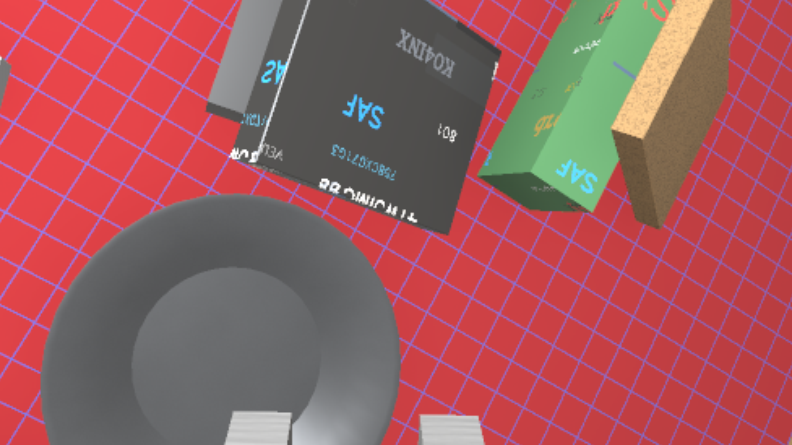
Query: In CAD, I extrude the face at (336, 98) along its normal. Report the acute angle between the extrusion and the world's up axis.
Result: 28°
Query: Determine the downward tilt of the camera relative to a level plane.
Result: 73°
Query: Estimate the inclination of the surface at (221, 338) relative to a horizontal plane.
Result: 0°
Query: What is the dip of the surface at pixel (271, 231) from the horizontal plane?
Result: 31°
